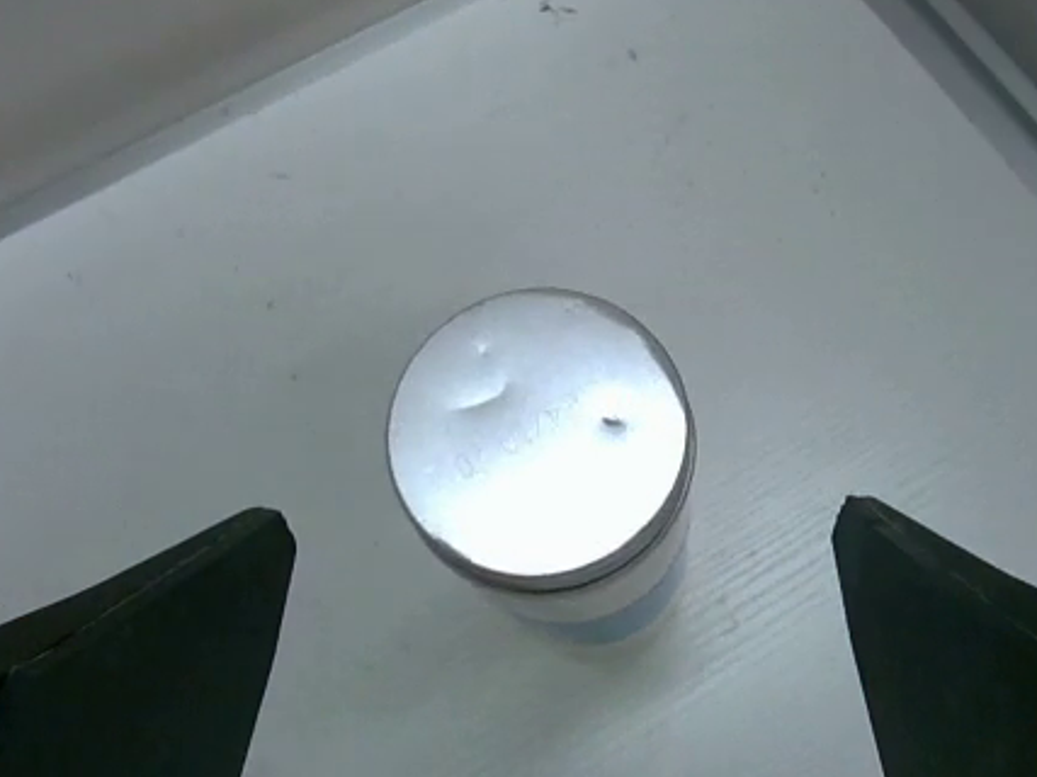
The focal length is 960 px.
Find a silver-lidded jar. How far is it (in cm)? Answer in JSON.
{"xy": [542, 428], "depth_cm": 17.8}
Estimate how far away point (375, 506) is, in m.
0.332
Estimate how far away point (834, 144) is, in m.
0.370
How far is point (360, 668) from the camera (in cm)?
31.3
